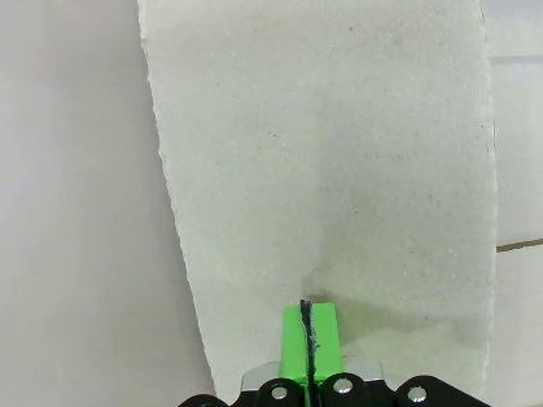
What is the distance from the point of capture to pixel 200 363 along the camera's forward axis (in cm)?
26.9

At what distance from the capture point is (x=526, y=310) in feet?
0.787

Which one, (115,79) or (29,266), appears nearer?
(115,79)

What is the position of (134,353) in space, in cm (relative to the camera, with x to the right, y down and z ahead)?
(-8.4, 9.2, 27.1)

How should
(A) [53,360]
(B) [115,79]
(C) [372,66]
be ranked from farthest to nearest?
(A) [53,360]
(B) [115,79]
(C) [372,66]

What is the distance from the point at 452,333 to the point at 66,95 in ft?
0.706

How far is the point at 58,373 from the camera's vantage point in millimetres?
284

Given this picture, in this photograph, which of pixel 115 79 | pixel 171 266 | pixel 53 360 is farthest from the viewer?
pixel 53 360

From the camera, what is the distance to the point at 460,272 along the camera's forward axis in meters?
0.142

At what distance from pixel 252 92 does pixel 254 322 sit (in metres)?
0.078

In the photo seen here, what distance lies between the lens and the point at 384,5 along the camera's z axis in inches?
4.81

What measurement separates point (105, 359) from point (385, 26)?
9.97 inches

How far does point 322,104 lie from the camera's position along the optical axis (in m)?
0.134

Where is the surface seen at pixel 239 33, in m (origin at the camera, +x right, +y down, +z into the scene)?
(-0.009, -0.050, 0.131)

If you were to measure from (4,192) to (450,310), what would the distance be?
246mm

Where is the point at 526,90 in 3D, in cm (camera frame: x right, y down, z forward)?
(12.9, -5.7, 20.8)

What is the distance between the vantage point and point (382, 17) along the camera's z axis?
123 millimetres

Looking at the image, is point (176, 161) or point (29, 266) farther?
point (29, 266)

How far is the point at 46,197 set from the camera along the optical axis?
0.247m

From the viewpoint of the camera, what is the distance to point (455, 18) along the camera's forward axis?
0.121 m

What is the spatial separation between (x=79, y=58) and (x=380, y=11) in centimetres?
16.7

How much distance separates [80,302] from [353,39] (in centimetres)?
22.3

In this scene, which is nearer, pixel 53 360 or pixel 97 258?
pixel 97 258
